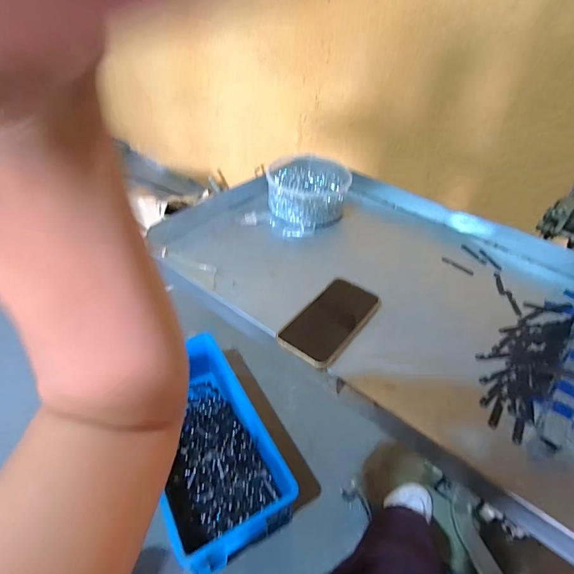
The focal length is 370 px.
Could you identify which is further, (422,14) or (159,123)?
(159,123)

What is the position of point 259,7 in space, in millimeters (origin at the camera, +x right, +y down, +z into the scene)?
(-109, -1103, 1480)

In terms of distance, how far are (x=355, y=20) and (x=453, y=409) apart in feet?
4.423

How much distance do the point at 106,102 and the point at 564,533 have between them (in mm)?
2622

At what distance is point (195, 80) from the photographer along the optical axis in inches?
72.44

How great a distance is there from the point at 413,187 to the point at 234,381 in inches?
37.69

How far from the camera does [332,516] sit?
1.053 metres

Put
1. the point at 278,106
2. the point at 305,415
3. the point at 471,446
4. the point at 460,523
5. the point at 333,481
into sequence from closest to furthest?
1. the point at 471,446
2. the point at 460,523
3. the point at 333,481
4. the point at 305,415
5. the point at 278,106

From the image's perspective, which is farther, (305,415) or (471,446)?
(305,415)

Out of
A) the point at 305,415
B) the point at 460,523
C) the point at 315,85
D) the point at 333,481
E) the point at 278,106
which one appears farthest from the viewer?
the point at 278,106

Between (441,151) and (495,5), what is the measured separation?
16.05 inches

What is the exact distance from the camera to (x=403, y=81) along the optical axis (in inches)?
49.73

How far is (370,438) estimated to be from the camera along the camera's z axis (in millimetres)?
1140

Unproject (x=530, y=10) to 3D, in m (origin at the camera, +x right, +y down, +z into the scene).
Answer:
(0.629, -0.714, 0.967)

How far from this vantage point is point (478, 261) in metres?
0.596

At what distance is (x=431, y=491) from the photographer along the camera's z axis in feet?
3.159

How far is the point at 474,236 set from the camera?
64.4cm

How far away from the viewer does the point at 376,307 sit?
1.622 ft

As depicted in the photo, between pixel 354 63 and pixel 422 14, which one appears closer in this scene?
pixel 422 14

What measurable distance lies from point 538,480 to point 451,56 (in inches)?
47.51

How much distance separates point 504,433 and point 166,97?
2177mm

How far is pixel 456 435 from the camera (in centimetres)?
37.6

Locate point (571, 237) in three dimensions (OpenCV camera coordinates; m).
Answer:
(0.539, -0.094, 0.708)
